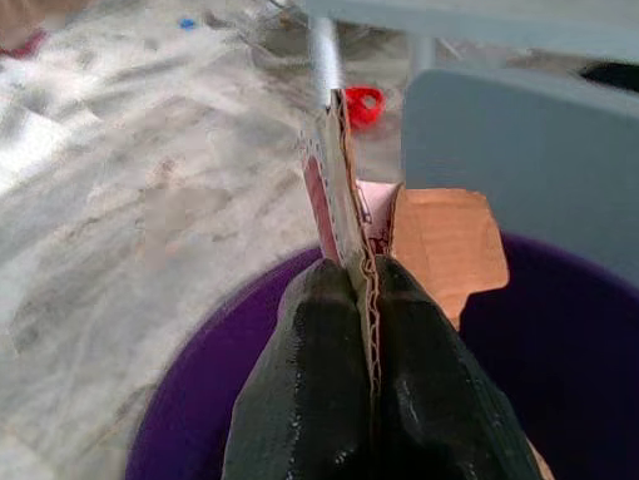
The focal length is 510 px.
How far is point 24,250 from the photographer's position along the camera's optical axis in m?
1.22

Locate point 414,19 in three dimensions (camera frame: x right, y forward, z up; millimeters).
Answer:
(155, 837, 363)

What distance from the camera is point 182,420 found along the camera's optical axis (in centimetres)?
26.2

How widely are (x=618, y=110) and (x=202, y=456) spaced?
293 millimetres

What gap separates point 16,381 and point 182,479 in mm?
903

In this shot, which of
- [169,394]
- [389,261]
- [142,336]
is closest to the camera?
[389,261]

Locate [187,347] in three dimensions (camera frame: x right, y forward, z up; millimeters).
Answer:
(-70, 265, -57)

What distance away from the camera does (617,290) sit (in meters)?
0.25

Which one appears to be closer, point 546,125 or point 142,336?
point 546,125

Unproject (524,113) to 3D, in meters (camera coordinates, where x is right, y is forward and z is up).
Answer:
(0.125, 0.312, 0.077)

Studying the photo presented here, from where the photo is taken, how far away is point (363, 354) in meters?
0.07

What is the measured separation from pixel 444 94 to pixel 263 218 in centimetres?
86.1

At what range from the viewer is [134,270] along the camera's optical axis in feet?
3.70

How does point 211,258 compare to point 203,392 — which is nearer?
point 203,392

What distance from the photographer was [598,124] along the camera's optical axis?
0.933 feet

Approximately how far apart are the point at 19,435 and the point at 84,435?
0.13 m

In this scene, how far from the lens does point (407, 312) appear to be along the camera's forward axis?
7.1 cm

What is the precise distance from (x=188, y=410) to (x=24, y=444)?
2.706ft

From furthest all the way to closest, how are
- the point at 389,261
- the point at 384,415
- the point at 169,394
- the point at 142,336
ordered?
the point at 142,336 > the point at 169,394 > the point at 389,261 > the point at 384,415

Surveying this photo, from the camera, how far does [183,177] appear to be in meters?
1.32

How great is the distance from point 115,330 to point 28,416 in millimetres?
217

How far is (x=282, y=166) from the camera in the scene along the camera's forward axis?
4.251ft

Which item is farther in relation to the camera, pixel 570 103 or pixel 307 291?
pixel 570 103
